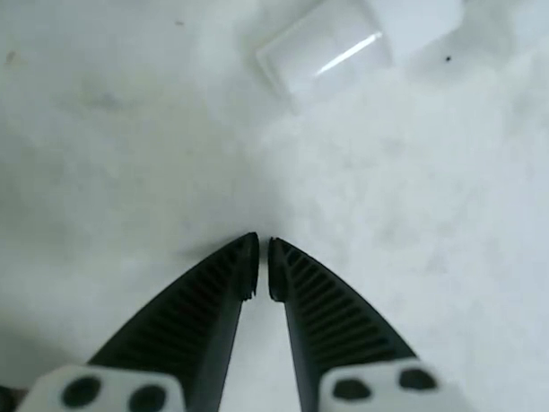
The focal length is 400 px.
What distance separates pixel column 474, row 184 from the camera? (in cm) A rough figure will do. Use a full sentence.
From the lens, pixel column 474, row 184 is about 14 centimetres away.
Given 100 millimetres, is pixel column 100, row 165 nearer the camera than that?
No
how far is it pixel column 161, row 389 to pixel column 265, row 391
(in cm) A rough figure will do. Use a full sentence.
The vector from pixel column 161, row 389 to pixel column 265, row 391 has a length of 11 centimetres.
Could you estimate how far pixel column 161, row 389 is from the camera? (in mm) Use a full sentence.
Looking through the camera, pixel column 161, row 389 is about 75 millimetres away.
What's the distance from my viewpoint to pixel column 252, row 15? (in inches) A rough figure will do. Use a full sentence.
Pixel column 252, row 15 lies at roughly 5 inches from the camera.
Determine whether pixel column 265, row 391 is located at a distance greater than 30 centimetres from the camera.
No
